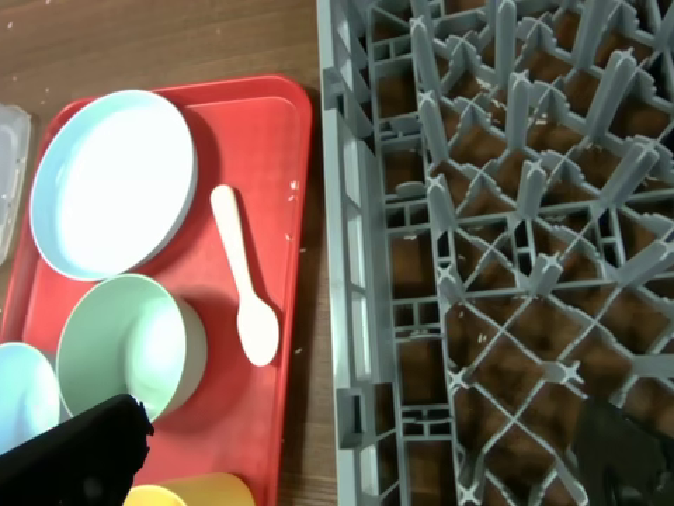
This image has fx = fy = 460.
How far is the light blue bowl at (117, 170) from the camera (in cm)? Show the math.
Real span ~ 18.4 cm
Edges: (58, 270), (169, 103)
Span in pixels = sqrt((169 - 58)**2 + (270 - 103)**2) = 201 px
Distance = focal length * real span / span in pixels = 460 * 18.4 / 201 = 42.1 cm
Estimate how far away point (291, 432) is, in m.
0.332
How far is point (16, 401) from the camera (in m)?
0.397
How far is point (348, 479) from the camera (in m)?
0.218
